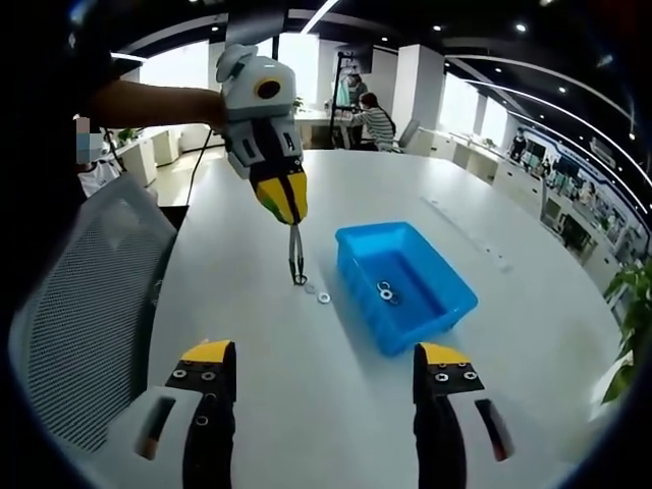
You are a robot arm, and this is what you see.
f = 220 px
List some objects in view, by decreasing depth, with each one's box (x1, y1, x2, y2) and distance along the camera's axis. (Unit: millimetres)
- white cabinet: [152, 129, 179, 166], 2808 mm
- gray mesh chair: [397, 119, 420, 151], 1849 mm
- blue plastic bin: [335, 222, 478, 356], 259 mm

